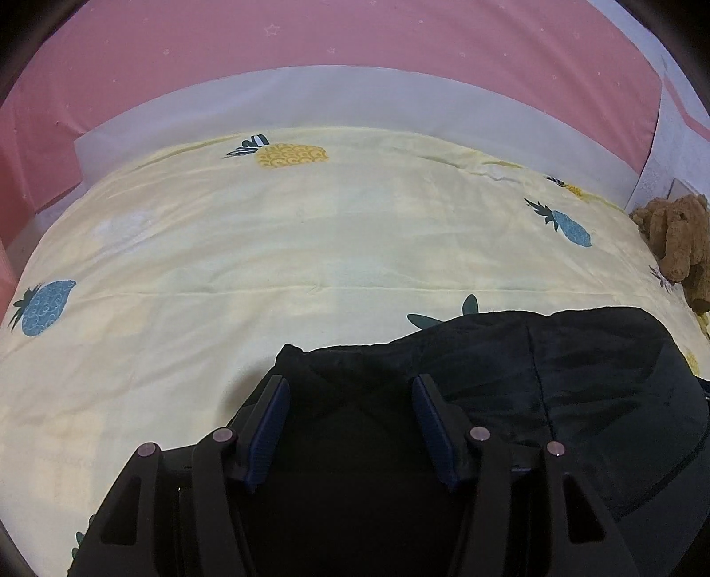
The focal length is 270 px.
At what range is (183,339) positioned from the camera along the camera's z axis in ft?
0.565

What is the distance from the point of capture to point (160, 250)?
229mm

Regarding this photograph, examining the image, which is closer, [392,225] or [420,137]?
[392,225]

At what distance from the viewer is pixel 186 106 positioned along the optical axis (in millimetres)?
355

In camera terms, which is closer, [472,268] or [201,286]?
[201,286]

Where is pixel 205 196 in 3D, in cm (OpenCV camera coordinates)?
(-18.7, -14.3, 29.4)

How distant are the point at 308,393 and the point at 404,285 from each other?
0.140 metres

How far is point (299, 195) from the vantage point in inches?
12.13

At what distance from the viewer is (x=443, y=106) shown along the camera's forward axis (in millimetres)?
416

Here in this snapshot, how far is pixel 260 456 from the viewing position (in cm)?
7.2

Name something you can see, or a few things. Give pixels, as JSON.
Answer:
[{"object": "pink wall", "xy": [355, 40]}]

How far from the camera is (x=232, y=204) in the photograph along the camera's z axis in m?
0.285

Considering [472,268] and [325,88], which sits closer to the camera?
[472,268]

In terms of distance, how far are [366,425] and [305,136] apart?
19.33 inches

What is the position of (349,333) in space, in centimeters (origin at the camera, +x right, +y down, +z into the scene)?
(-0.1, 1.8, 19.3)

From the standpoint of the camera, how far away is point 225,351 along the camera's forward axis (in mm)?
172

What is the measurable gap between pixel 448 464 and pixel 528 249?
1.089 ft

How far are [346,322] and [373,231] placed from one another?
121 millimetres
